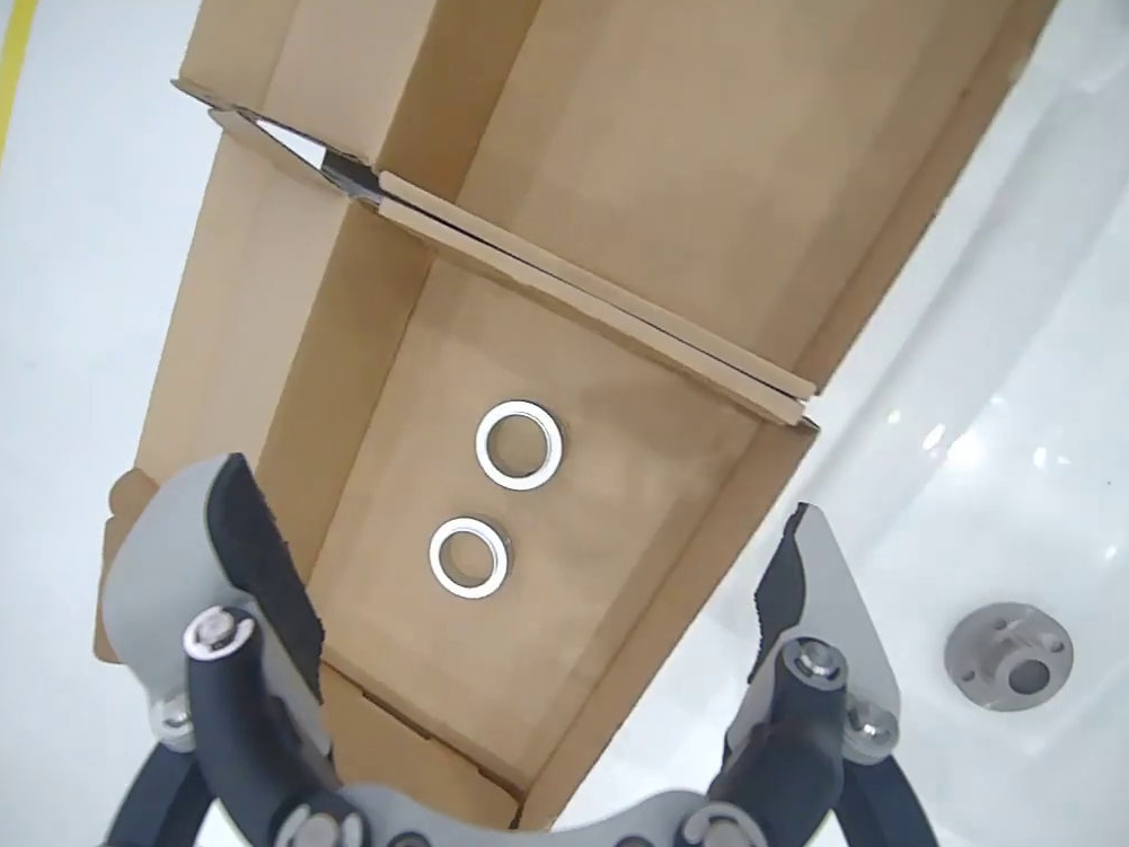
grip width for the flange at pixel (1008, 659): 5 cm
